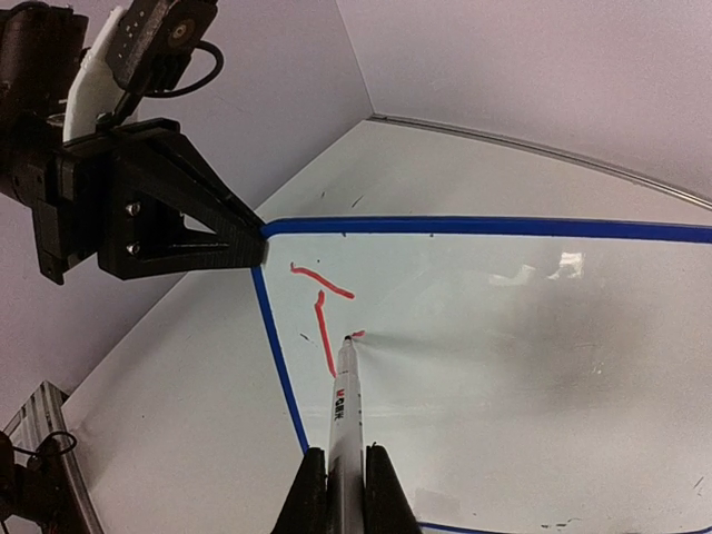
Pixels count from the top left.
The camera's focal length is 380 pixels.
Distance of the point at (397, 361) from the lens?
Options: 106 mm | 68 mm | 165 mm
165 mm
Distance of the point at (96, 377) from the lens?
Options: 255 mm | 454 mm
454 mm
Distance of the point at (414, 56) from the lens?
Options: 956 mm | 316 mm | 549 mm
549 mm
